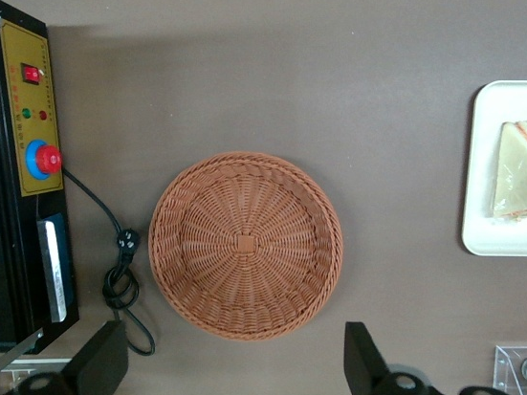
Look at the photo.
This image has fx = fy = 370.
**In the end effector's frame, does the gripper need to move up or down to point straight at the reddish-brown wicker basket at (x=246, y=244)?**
down

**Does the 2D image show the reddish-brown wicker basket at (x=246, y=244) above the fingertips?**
yes

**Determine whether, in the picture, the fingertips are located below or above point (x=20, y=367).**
above

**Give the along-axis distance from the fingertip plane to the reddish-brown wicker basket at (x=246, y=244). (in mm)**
424 millimetres

